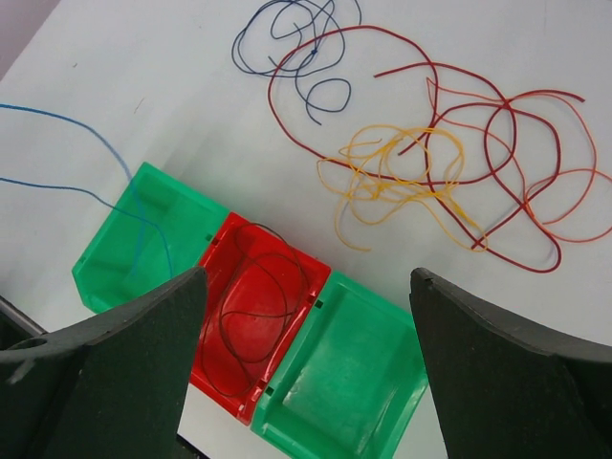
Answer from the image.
**What's the forward offset of the red bin at (287, 344) from the fingertips along the tool axis? No need to be exact. Answer in a sentence.**
Depth-wise, along the approach, the red bin at (287, 344) lies in front of the fingers by 6 cm.

**What lateral offset do the fingertips have to make up to be aligned with the red bin at (287, 344)? No need to be exact. Answer in a sentence.**
The lateral shift required before the jaws line up with the red bin at (287, 344) is 2 cm to the left.

